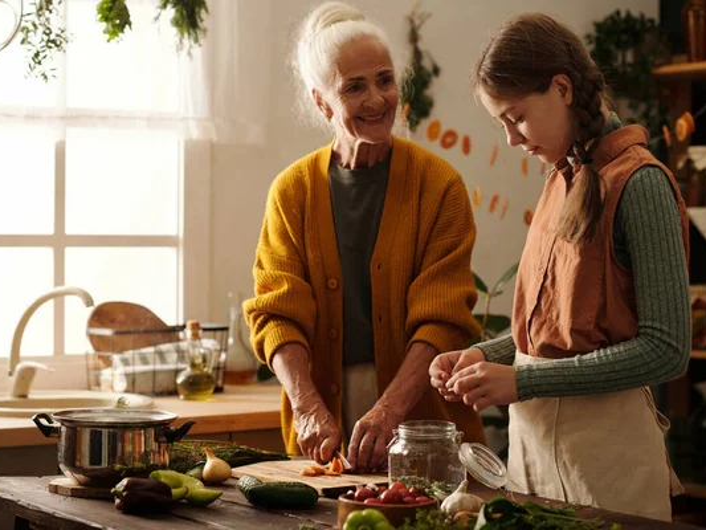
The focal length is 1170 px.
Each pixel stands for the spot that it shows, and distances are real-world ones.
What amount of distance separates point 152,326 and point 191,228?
1.27 ft

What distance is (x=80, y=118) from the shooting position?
361 cm

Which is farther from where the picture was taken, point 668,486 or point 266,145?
point 266,145

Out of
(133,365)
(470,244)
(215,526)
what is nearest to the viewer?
(215,526)

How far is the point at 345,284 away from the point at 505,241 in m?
2.08

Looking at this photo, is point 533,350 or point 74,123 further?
point 74,123

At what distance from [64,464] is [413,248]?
34.6 inches

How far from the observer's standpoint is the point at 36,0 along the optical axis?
11.3ft

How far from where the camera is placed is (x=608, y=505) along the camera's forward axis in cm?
187

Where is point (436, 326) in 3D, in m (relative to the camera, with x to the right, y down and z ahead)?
(0.17, 0.13, 2.40)

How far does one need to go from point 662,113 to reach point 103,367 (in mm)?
2394

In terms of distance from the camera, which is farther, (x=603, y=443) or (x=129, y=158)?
(x=129, y=158)

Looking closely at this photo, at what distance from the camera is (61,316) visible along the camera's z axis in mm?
3640

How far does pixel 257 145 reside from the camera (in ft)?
12.8

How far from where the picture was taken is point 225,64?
149 inches

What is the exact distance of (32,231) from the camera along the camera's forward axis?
3.63 meters

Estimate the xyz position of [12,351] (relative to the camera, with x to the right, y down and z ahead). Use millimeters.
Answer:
(-962, 245, 3293)

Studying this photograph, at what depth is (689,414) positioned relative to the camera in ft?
14.8

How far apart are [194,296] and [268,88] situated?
0.73m

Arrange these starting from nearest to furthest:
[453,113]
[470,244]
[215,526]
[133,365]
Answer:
[215,526]
[470,244]
[133,365]
[453,113]

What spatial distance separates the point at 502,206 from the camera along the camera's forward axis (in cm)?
446

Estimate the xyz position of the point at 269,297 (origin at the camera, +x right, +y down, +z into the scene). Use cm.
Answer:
(-17, 7, 244)

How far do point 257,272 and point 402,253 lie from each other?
0.32 m
